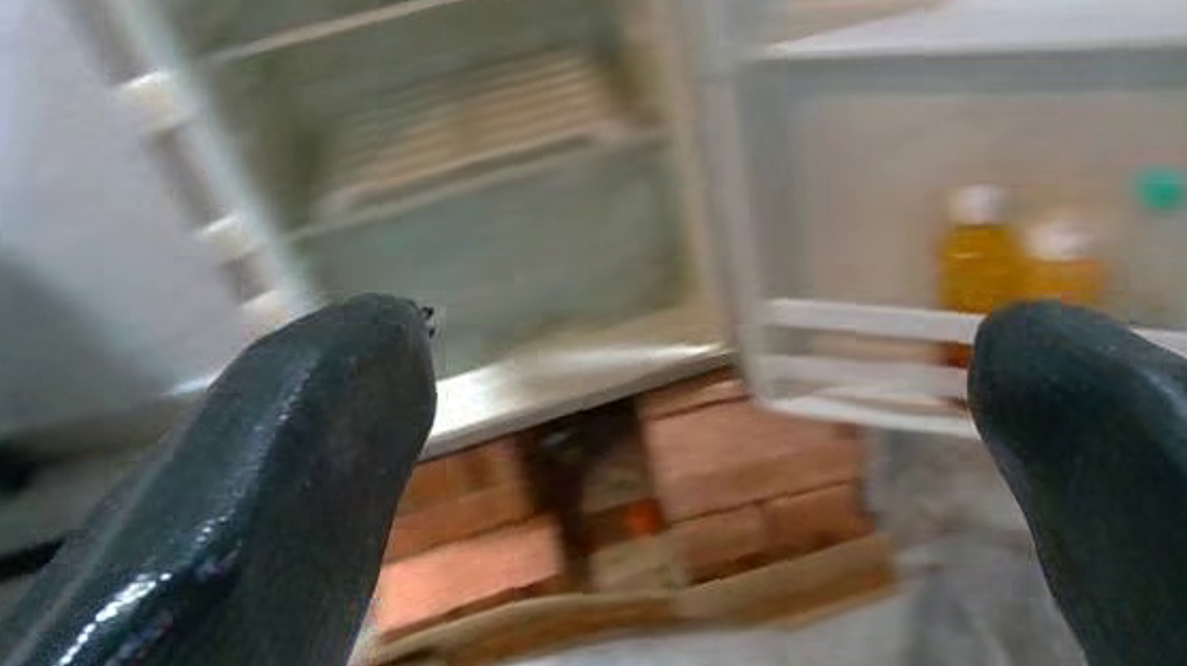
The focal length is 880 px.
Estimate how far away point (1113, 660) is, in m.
0.08
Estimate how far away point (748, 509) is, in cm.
89.3
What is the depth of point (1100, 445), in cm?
7.7
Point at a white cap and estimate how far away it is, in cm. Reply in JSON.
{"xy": [980, 203], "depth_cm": 63.1}
